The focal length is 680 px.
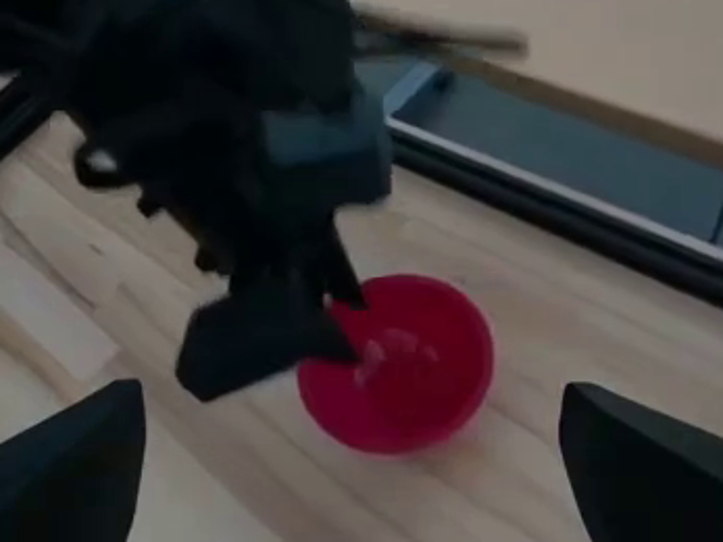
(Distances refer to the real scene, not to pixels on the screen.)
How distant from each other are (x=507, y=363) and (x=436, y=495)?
9.5cm

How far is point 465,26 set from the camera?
1.890 ft

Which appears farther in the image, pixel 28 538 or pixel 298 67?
pixel 298 67

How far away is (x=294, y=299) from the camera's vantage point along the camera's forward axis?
29.2cm

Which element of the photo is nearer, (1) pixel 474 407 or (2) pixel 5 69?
(2) pixel 5 69

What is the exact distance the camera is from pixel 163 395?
1.579 feet

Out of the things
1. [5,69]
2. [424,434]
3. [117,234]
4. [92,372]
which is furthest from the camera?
[117,234]

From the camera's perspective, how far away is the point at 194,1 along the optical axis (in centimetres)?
21.7

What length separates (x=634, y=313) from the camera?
44.4 cm

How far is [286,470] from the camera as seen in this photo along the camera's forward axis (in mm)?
431

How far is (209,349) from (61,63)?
0.409 ft

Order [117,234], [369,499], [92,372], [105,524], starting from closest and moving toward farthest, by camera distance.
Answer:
[105,524]
[369,499]
[92,372]
[117,234]

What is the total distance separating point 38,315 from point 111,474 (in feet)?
1.719

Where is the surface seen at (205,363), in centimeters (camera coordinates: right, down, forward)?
(-6.6, 3.9, 28.1)

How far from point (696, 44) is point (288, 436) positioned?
39.5 centimetres

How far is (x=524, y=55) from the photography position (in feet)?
1.773

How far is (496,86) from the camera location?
55.9 cm

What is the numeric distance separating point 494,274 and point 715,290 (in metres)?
0.132

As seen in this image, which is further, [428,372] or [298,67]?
[428,372]

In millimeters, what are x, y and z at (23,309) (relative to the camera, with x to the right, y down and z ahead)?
(-293, 33, 559)

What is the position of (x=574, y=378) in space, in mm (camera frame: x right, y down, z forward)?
(128, 66, 429)

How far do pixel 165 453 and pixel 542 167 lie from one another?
356 millimetres

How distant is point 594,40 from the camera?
1.745 feet
